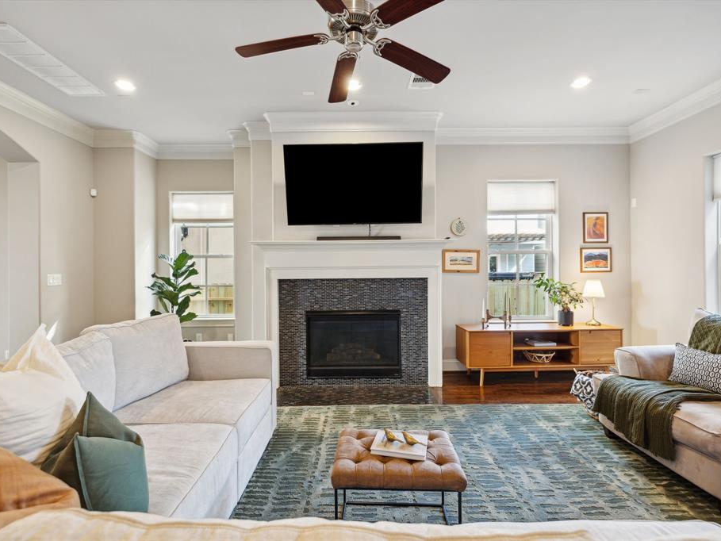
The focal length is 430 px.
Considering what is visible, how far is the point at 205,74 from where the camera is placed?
3.46 m

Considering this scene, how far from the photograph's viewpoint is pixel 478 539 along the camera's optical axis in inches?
24.8

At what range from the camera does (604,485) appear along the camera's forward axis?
2.36 meters

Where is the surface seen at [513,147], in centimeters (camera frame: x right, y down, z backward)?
(177, -141, -501)

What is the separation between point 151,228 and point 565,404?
5.01 m

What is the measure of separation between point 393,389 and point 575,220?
113 inches

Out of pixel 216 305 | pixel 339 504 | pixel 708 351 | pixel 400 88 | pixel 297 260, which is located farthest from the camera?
pixel 216 305

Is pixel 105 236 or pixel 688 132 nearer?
pixel 688 132

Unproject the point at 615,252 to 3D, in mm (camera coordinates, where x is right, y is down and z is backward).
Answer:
(2938, -206, -5017)

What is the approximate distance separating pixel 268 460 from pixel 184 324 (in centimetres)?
340

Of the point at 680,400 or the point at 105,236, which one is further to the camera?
the point at 105,236

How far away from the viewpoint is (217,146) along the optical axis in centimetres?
546

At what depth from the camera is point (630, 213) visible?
196 inches

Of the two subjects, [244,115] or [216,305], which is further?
[216,305]

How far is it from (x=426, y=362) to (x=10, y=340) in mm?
4079

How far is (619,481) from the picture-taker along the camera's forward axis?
240 cm

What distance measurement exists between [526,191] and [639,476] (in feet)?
11.0

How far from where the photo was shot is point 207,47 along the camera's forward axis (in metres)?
3.01

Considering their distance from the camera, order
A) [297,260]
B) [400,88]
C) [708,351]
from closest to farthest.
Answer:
[708,351]
[400,88]
[297,260]

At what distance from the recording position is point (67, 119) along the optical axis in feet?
14.5

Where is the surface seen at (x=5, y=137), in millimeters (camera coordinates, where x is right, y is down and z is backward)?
(-3096, -1160, -3776)

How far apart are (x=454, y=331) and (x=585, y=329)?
1340 mm

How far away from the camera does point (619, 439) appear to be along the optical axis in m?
2.98
